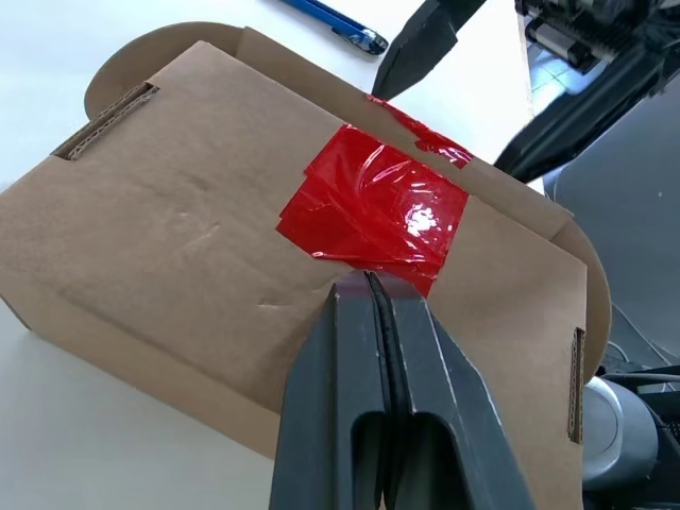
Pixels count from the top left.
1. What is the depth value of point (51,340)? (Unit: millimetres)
119 millimetres
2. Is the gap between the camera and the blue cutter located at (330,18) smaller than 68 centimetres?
Yes
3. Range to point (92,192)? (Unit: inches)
3.9 inches
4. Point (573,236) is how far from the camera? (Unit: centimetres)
17.2 centimetres
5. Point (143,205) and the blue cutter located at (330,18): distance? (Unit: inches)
10.7 inches
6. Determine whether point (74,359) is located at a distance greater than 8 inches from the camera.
No
